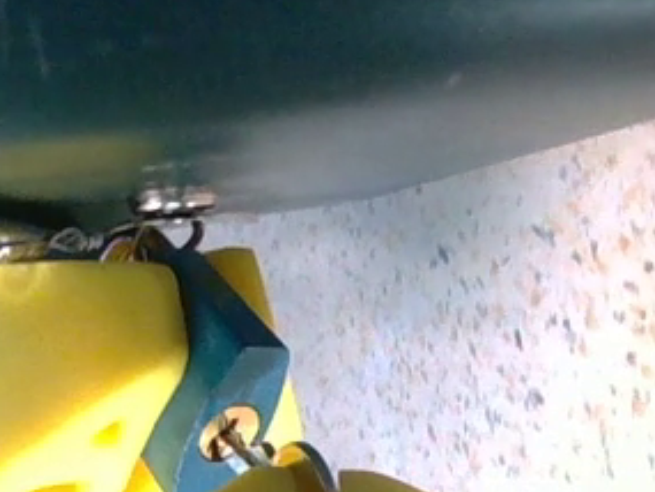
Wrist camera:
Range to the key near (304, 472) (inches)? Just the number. 3.6
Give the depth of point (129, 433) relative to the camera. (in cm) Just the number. 11.0
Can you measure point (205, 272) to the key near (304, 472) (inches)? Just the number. 1.3
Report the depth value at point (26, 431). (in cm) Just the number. 10.6
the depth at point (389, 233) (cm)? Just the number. 22.6
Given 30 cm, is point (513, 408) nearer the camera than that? yep
